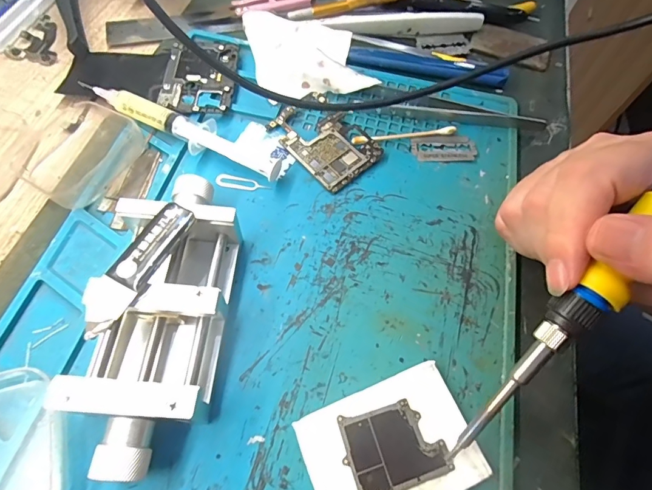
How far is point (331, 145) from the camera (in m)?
0.25
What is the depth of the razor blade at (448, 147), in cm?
25.9
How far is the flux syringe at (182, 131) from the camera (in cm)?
24.6
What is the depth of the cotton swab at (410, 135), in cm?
26.1
